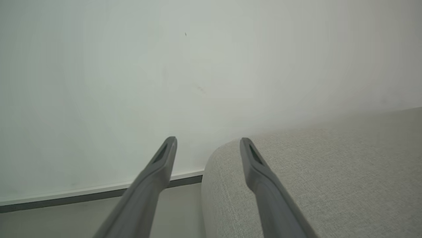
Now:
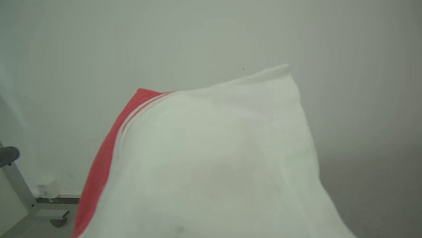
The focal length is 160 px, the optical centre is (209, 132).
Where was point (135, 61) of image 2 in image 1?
[42, 21]
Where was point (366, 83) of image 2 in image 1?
[308, 57]
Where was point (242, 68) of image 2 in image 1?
[184, 35]
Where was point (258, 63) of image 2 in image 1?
[202, 29]
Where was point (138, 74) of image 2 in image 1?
[48, 38]
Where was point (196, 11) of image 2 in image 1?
out of view
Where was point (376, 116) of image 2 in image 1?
[316, 91]
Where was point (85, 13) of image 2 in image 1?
out of view
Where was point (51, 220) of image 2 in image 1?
out of view
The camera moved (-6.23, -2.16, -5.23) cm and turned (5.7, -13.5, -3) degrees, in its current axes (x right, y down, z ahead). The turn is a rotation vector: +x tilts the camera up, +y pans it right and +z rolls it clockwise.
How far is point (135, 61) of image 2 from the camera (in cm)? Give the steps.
In image 1: (42, 21)
Lens distortion: too large to triangulate
Depth: about 58.2 cm
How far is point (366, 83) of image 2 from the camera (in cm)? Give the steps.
In image 1: (308, 57)
Lens distortion: too large to triangulate
Depth: about 53.7 cm
